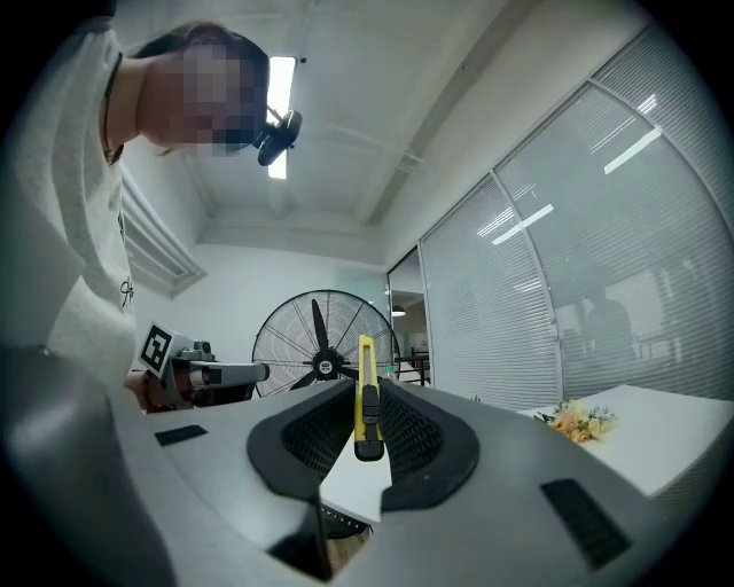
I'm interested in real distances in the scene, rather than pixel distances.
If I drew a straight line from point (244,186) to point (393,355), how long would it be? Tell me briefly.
Just about 3.01 metres.
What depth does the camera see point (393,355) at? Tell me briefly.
Looks like 0.90 metres.
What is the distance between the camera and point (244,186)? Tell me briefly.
Maybe 2.03 metres.
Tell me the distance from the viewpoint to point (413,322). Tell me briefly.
2.96 metres from the camera.
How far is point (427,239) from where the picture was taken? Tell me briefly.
Maybe 1.89 metres.
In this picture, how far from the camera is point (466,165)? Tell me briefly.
Estimated at 1.31 metres.
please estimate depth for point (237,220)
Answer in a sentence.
It's 2.32 metres away.
